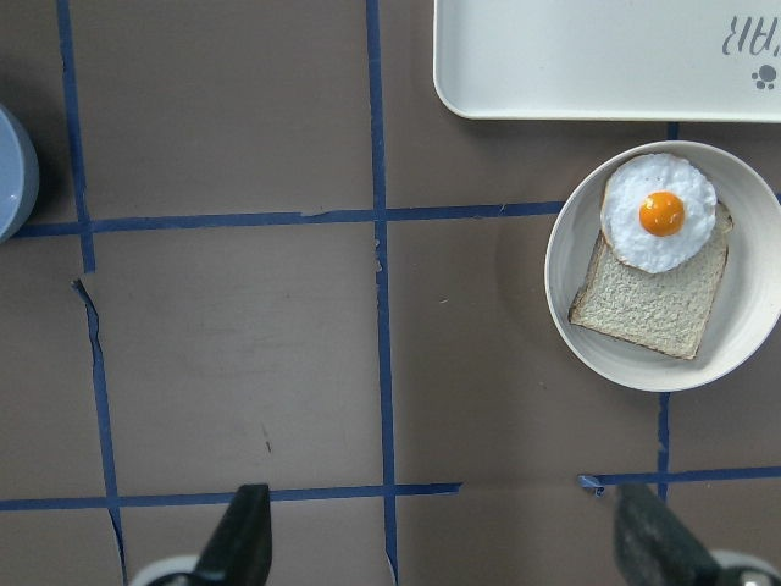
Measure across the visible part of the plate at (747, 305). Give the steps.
True size ≈ 19.8 cm
Opposite edges: (662, 142), (662, 391)
Size in pixels = 391 - 142 = 249 px
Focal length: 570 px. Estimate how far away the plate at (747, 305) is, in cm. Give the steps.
Distance = focal length * true size / size in pixels = 570 * 19.8 / 249 = 45.3 cm
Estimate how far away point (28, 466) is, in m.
0.49
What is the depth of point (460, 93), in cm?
45.1
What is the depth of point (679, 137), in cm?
46.2
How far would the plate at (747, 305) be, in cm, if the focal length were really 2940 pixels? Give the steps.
Distance = focal length * true size / size in pixels = 2940 * 19.8 / 249 = 233.8 cm
